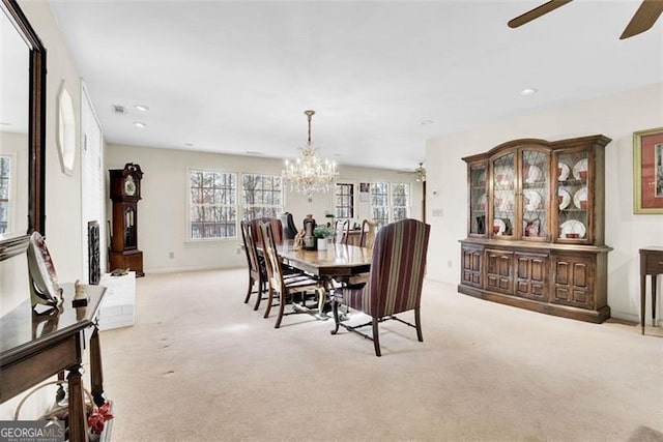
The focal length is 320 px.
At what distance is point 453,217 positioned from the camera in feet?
17.0

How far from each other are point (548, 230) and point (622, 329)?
1183 millimetres

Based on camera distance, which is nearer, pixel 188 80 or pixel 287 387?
pixel 287 387

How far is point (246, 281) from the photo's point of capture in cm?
559

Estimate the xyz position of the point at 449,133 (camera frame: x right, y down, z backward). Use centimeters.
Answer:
(190, -142, -523)

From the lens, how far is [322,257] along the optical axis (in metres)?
3.26

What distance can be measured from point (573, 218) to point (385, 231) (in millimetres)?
2604

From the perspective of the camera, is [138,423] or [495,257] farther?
[495,257]

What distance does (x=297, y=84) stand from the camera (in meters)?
3.26

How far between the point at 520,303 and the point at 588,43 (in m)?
2.79

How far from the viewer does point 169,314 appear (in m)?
3.75

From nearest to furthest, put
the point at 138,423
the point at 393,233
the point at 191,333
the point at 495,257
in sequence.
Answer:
the point at 138,423, the point at 393,233, the point at 191,333, the point at 495,257

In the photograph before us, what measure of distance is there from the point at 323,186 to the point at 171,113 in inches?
133

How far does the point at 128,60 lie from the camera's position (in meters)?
2.77

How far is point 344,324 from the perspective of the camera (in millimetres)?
3322

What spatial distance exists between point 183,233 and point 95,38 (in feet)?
15.5

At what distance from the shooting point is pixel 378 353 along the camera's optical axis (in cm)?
260

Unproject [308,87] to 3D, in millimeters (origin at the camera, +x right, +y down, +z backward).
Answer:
(-240, -1377, -3346)

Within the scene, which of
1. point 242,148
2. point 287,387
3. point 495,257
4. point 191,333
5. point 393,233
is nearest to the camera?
point 287,387

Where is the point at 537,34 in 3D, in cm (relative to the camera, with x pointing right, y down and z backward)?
(150, -136, -236)

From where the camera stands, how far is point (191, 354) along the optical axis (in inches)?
105

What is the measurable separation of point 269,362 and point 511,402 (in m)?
1.65

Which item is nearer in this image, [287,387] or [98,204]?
[287,387]
